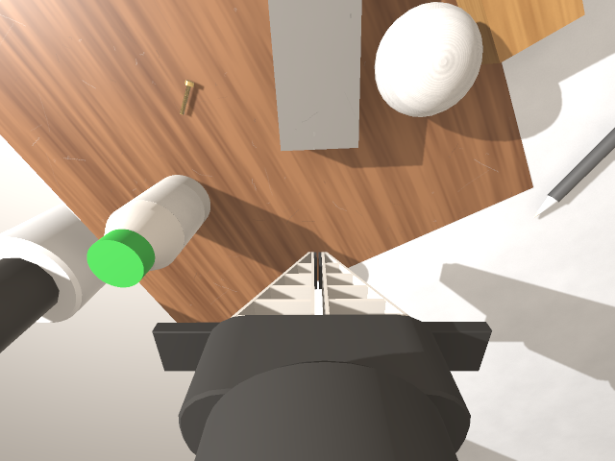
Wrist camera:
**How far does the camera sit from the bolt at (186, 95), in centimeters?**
Approx. 21.2 centimeters.

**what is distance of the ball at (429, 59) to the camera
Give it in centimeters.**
Approx. 15.3 centimeters.

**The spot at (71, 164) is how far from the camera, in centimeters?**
Approx. 24.0 centimeters.

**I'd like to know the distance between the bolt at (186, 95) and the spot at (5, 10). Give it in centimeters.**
Approx. 11.9 centimeters.

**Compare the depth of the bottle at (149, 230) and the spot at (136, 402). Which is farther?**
The spot at (136, 402).

